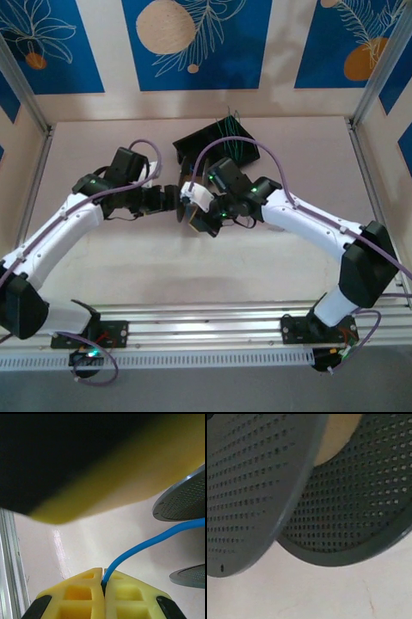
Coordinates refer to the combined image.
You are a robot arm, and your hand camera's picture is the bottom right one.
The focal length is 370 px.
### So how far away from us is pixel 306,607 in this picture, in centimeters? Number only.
32.2

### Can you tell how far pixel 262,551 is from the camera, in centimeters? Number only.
12.5

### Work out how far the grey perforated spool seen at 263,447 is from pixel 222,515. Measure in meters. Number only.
0.041

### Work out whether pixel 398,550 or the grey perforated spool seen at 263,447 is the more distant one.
pixel 398,550

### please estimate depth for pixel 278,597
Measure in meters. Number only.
0.306

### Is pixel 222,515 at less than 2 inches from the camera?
No.

